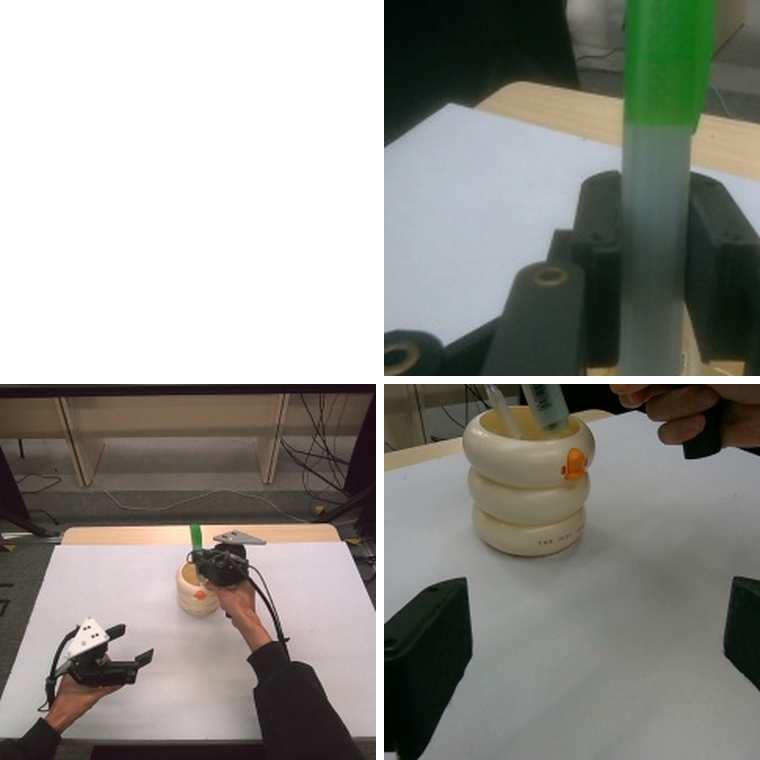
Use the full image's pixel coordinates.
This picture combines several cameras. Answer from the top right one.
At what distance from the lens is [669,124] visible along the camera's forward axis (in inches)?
3.07

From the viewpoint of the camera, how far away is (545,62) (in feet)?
3.60

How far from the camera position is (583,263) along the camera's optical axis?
7.2cm

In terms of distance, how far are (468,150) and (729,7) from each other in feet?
6.22

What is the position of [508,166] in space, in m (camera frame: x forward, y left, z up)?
(0.396, 0.056, 0.020)

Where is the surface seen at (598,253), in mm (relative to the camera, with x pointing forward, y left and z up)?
(71, -4, -11)

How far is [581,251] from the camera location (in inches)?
2.86

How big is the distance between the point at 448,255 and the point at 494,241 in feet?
0.11

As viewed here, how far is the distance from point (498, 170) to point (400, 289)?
13.0cm

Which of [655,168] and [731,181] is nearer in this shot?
[655,168]

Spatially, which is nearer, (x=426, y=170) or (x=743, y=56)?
(x=426, y=170)

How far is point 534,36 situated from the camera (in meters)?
1.04

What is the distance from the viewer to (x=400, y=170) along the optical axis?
428 millimetres

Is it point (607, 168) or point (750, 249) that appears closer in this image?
point (750, 249)

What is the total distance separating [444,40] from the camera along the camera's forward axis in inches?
32.21

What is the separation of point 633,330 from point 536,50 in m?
1.04

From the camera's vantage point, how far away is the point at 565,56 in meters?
1.17
